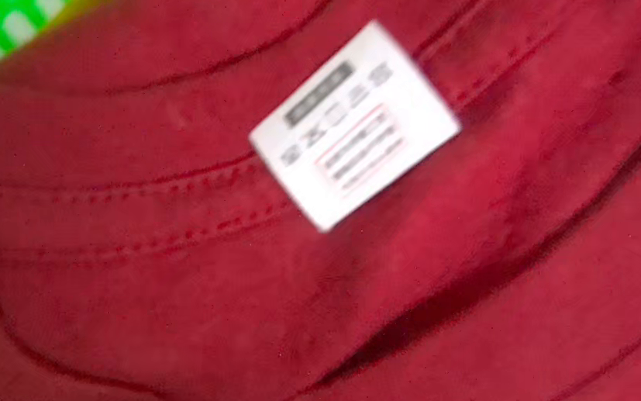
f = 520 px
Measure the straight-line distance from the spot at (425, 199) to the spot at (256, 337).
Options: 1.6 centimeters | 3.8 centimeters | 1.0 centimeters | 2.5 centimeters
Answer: 3.8 centimeters
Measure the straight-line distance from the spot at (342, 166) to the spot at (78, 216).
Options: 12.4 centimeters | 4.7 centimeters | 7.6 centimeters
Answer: 4.7 centimeters
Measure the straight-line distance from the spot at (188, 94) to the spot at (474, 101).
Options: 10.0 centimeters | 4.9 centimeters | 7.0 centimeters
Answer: 4.9 centimeters
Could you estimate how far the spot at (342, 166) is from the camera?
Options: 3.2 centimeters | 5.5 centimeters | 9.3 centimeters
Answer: 9.3 centimeters
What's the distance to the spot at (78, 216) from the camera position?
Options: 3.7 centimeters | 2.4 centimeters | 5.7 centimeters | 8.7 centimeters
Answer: 8.7 centimeters
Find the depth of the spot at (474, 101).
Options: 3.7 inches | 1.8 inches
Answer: 3.7 inches
